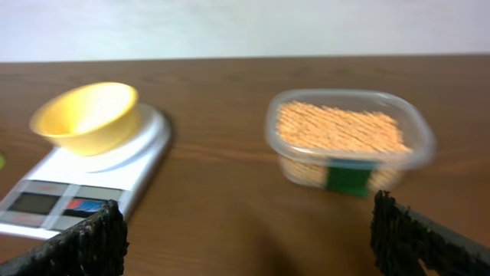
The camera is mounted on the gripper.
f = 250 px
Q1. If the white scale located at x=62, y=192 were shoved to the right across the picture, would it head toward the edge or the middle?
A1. the middle

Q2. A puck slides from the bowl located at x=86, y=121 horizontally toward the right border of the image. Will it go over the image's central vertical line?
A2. yes

